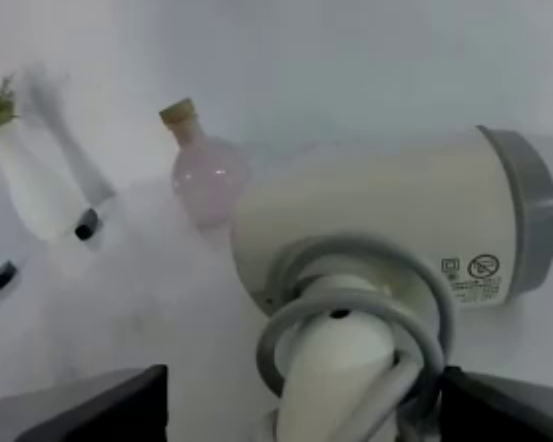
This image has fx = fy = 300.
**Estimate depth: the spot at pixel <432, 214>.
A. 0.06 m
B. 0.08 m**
B

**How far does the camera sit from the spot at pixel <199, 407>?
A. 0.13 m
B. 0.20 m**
A

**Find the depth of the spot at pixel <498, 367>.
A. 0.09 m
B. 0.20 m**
A

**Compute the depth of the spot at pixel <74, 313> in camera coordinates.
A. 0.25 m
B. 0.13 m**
A

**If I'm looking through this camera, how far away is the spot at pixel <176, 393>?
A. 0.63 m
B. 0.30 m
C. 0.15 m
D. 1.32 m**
C

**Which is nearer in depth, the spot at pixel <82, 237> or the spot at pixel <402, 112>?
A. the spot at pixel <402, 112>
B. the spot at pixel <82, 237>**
A

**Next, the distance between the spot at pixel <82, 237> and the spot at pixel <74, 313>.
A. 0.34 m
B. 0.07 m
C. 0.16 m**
C

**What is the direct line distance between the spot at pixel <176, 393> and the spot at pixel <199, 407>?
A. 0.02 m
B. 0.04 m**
A

